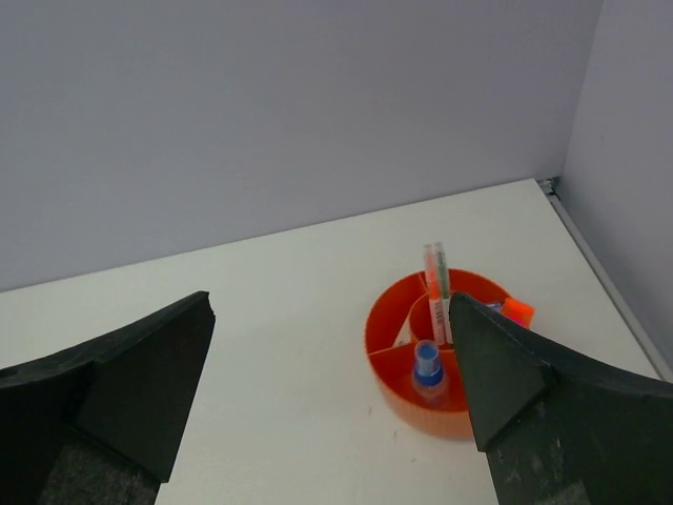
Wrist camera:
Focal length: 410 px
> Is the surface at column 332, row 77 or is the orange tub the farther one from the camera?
the surface at column 332, row 77
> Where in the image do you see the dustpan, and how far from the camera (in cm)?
not in view
